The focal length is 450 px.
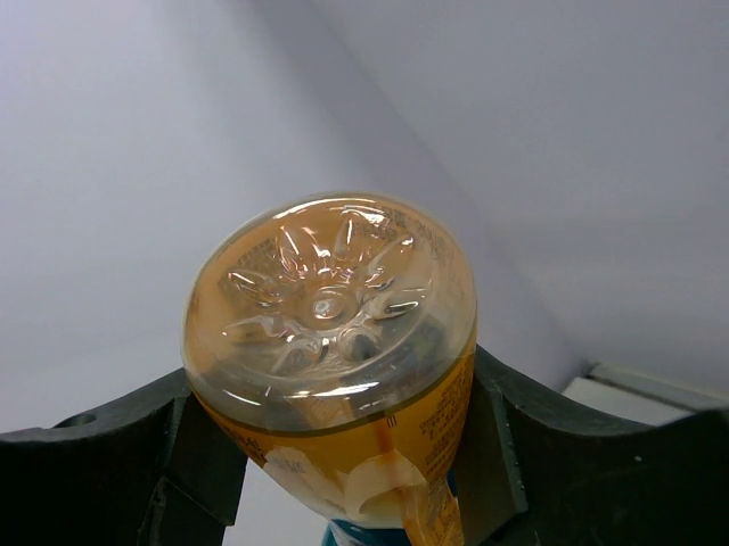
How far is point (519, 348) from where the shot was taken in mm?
685

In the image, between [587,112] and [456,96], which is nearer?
[587,112]

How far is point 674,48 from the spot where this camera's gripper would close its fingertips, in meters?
0.32

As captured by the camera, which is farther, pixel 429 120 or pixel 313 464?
pixel 429 120

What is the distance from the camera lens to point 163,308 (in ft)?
1.66

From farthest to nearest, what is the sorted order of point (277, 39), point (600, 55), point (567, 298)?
point (567, 298), point (277, 39), point (600, 55)

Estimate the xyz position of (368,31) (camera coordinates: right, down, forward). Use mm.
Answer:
(2, -291, 529)

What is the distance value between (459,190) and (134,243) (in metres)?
0.42

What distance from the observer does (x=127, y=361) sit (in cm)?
49.7

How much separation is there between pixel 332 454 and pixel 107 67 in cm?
53.2

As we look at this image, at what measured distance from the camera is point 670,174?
0.38 m

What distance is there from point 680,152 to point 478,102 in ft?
0.67

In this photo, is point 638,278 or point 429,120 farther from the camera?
point 429,120

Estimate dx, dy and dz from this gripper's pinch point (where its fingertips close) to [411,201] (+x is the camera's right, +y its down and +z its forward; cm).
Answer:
(6.6, -11.9, 45.7)

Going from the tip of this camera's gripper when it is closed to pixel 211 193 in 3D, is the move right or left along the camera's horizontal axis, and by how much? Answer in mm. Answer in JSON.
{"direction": "left", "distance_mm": 174}

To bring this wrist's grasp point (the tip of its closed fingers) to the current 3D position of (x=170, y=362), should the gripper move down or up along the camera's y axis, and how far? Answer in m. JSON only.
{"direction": "down", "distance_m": 0.079}

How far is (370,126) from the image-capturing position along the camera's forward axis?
1.901 feet

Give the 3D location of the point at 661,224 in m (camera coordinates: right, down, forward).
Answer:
(0.277, -0.049, 0.420)

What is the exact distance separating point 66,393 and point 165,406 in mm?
490

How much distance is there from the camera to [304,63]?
544 millimetres

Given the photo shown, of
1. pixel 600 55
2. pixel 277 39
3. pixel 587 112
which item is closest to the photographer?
pixel 600 55

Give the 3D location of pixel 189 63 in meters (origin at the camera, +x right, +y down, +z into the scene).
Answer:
(-0.198, -0.239, 0.500)

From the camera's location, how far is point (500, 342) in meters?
0.67

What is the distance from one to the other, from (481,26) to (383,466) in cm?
42.9

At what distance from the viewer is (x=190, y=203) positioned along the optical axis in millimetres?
510

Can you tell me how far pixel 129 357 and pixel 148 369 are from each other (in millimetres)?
24

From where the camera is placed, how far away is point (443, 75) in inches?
19.42
